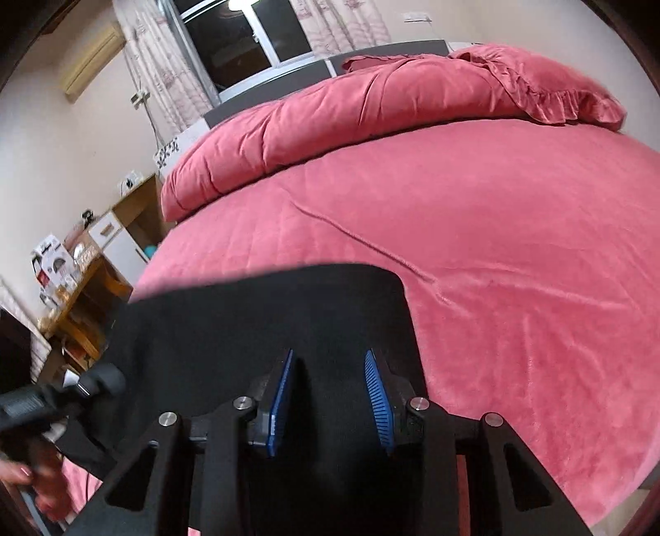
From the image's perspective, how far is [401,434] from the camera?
0.068 metres

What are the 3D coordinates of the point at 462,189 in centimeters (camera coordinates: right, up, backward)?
(17.5, 12.7, -27.9)

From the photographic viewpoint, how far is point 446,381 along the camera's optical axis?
0.482 ft

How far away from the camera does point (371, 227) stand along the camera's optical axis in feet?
0.931

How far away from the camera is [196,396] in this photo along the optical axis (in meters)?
0.183

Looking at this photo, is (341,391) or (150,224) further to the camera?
(150,224)

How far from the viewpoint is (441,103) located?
1.500 ft

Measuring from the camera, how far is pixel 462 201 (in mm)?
264

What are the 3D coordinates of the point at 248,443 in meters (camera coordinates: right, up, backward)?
(-0.024, -0.047, -0.063)

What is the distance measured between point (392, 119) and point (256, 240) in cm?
44.9

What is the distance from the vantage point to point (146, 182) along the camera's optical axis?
1611 mm

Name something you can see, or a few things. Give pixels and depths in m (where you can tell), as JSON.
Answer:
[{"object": "pants", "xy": [268, 313]}, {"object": "pink duvet", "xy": [330, 111], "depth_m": 0.506}]

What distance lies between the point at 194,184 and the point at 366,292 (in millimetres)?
660

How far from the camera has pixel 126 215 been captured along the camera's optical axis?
145.6 centimetres

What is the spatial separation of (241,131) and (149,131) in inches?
68.15

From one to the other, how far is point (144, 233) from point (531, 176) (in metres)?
2.648

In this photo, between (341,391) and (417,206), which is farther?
(417,206)

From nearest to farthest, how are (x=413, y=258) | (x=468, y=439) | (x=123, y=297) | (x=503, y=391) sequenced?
(x=468, y=439) → (x=503, y=391) → (x=413, y=258) → (x=123, y=297)
